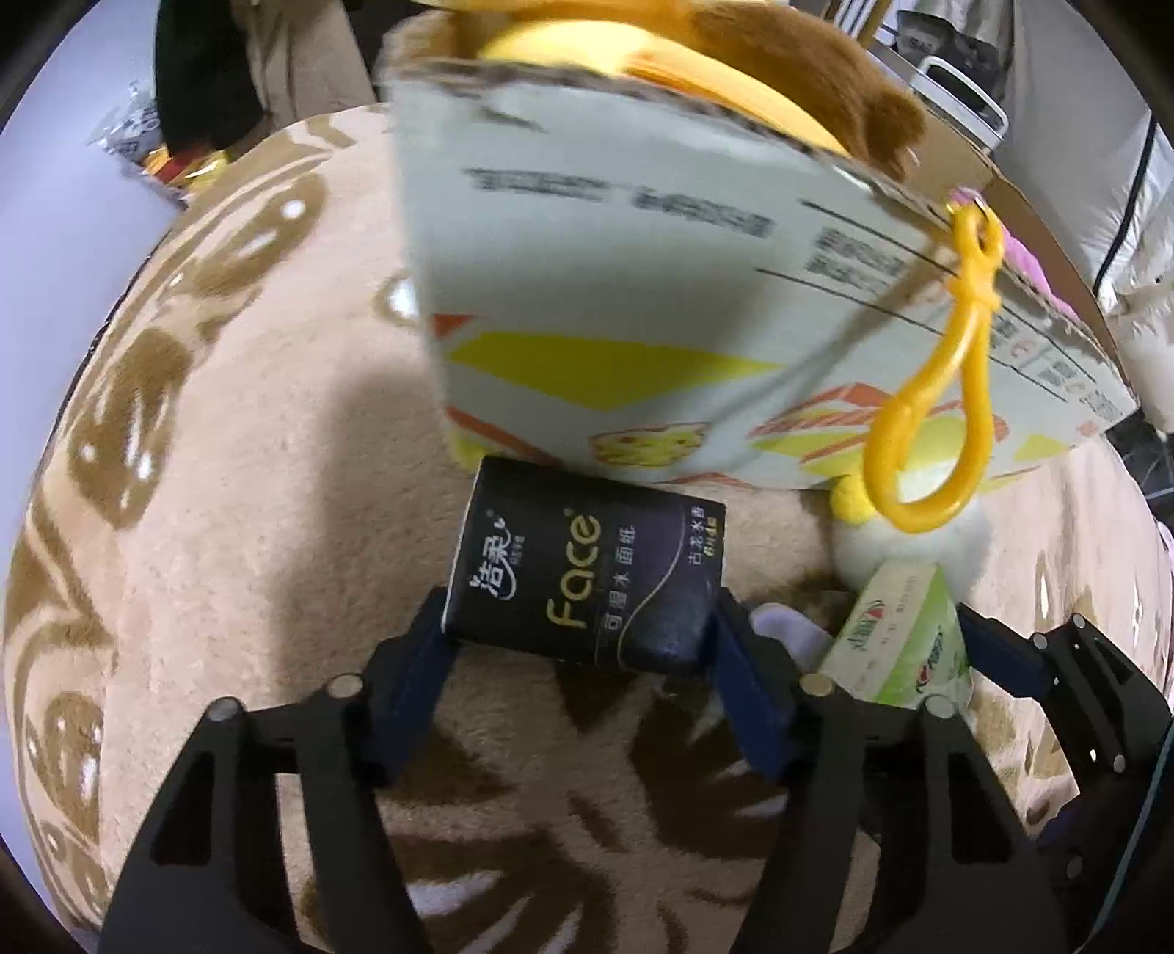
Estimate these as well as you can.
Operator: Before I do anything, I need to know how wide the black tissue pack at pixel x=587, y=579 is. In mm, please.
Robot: 42 millimetres
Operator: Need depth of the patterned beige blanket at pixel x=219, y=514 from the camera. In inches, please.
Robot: 4.5 inches
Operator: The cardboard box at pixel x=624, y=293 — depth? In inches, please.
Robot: 2.3 inches
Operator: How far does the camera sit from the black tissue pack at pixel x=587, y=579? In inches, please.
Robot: 3.9 inches
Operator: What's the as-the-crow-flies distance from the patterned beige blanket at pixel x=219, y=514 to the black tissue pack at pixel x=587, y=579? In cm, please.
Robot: 12.1 centimetres
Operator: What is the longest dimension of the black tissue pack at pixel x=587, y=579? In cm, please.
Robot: 6.1 centimetres
